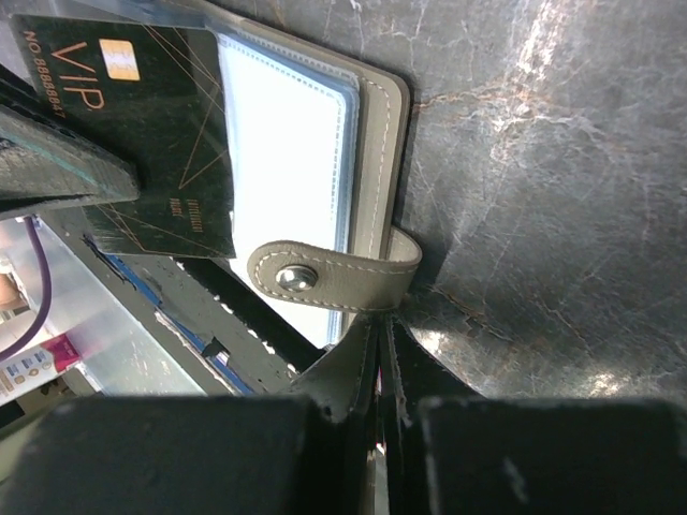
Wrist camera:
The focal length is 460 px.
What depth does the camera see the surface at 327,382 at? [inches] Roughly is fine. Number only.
3
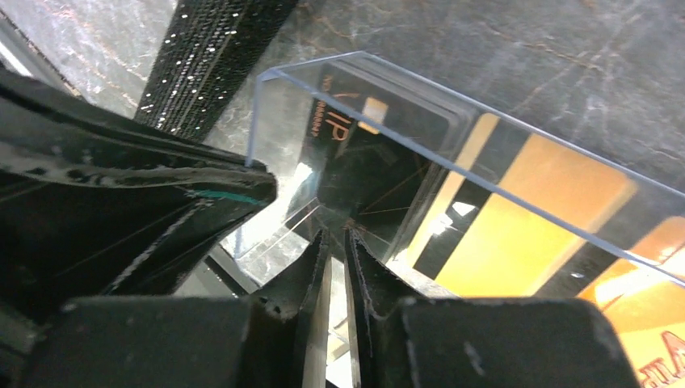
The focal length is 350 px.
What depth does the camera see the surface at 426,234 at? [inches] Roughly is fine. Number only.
7
